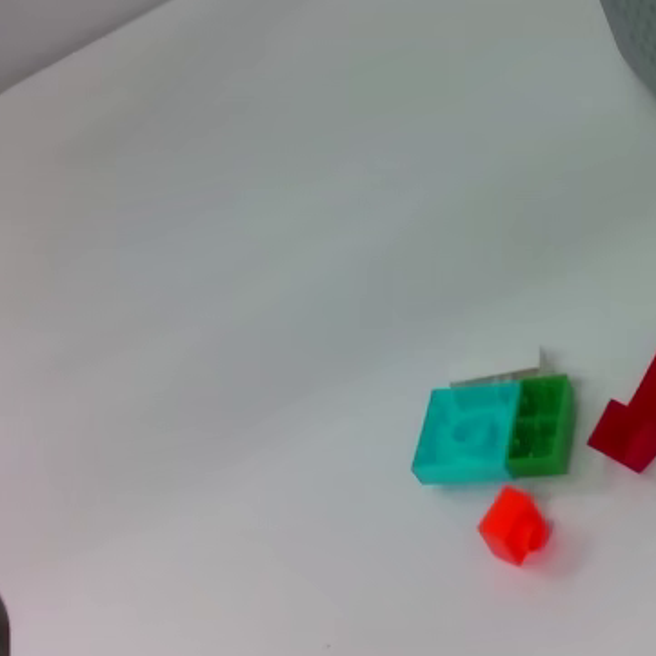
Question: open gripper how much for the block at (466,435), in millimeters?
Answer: 34 millimeters

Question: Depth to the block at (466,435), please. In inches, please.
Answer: 13.4 inches

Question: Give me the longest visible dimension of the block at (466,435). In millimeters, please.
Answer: 50 millimeters

